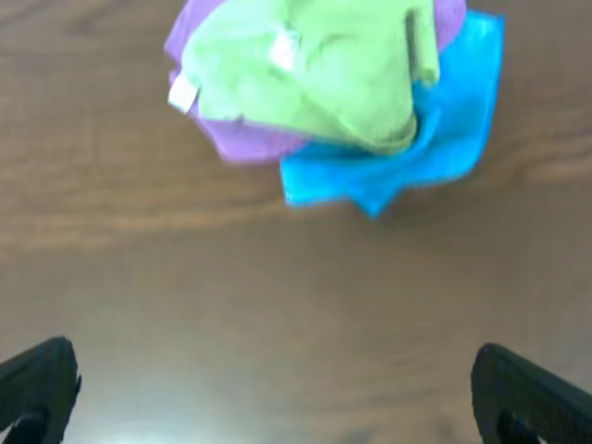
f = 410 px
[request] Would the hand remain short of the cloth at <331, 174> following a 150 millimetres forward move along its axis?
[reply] Yes.
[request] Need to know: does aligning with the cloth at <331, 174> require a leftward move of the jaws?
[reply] No.
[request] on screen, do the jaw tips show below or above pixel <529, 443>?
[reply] Above.
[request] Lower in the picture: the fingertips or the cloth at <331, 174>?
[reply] The fingertips.
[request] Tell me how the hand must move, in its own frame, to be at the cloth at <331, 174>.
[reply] Right 51 millimetres, then down 36 millimetres, then forward 269 millimetres.
